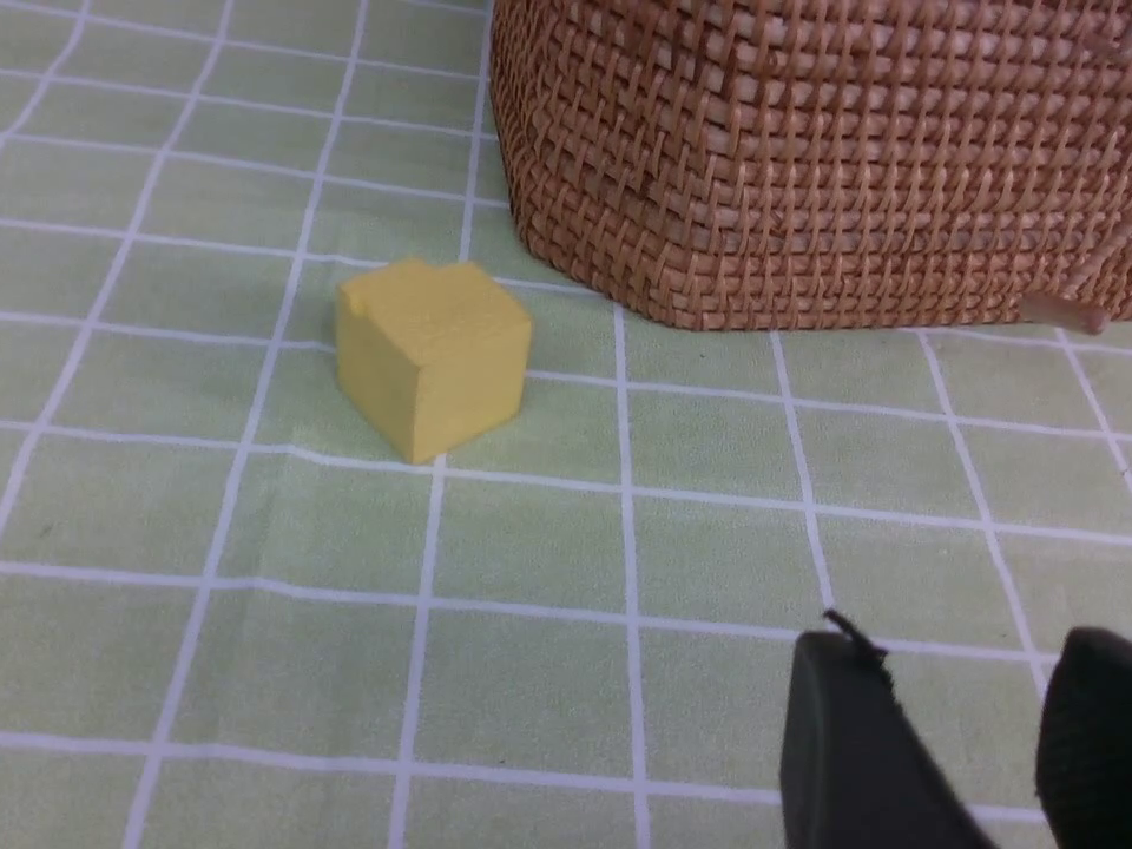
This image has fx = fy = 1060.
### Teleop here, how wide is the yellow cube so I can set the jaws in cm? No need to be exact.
Around 5 cm, I'd say.

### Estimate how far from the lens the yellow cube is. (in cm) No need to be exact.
The depth is 25 cm.

